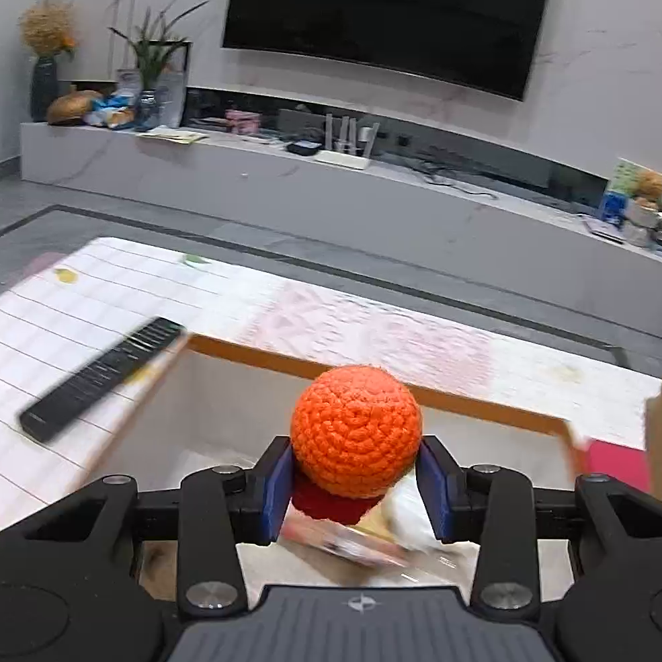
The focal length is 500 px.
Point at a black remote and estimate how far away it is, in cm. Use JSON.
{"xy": [48, 415], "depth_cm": 37.6}
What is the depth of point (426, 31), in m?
1.516
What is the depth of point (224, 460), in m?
0.397
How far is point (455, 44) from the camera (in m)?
1.522
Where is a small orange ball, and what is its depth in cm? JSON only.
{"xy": [357, 421], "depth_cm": 13.3}
